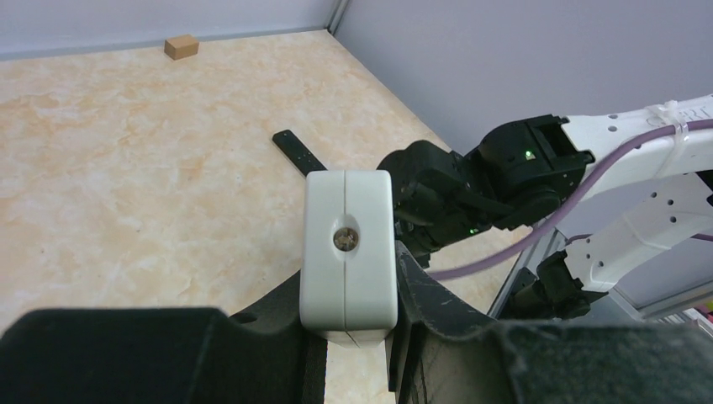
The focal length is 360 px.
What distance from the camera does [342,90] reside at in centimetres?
79.4

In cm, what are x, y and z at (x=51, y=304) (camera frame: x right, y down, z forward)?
(-29.8, 9.8, 34.4)

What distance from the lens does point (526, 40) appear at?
2.380 feet

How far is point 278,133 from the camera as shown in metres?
0.61

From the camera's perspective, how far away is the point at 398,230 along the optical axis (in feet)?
1.26

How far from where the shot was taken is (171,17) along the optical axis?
0.63m

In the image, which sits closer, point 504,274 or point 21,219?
point 21,219

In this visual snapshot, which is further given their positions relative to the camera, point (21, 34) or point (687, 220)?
point (21, 34)

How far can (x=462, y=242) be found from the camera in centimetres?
67.3

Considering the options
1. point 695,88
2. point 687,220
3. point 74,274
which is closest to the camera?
point 74,274

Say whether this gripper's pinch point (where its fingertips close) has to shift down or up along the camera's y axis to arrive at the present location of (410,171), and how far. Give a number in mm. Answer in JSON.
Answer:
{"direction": "up", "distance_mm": 44}

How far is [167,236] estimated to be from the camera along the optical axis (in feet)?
1.42

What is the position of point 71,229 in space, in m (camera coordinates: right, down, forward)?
(-0.315, 0.030, 0.389)

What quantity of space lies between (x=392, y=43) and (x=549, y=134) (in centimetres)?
67.7

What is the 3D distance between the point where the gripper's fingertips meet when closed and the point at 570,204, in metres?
0.25

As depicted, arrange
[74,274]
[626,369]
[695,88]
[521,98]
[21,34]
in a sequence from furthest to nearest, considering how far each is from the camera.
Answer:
[521,98], [695,88], [21,34], [74,274], [626,369]

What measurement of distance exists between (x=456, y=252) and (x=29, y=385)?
65.5 cm

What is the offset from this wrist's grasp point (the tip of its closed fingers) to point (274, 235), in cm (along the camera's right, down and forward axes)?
(-12.1, 2.6, 35.2)

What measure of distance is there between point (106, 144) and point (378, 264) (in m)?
0.52

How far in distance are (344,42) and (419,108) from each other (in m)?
0.29

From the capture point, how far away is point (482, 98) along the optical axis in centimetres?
82.4

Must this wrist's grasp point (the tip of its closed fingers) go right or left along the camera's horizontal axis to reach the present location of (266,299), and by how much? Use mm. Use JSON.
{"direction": "left", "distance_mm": 24}

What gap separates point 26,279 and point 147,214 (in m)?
0.13

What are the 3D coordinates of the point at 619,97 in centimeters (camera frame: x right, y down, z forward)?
(48.2, -19.7, 67.4)

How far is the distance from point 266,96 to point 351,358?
1.553ft

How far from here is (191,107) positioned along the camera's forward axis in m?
0.57
